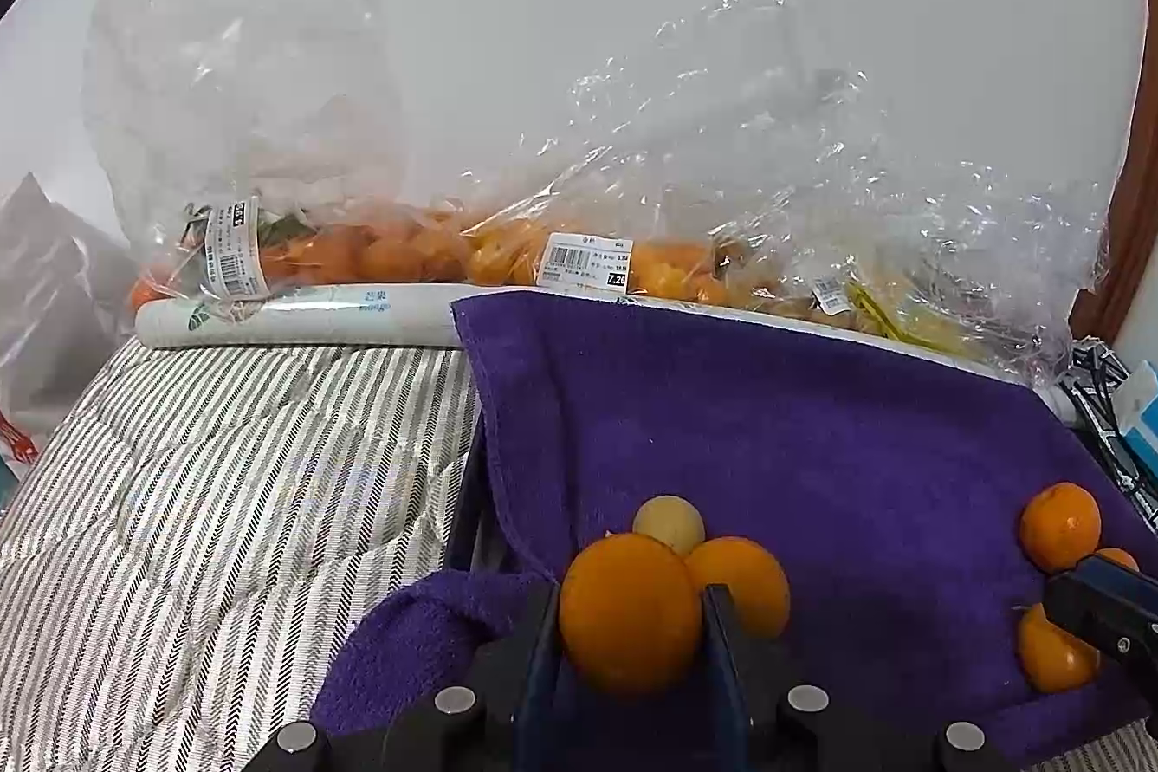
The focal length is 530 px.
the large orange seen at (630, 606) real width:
2.9 cm
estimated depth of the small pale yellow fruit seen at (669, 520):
16.4 cm
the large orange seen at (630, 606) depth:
10.2 cm
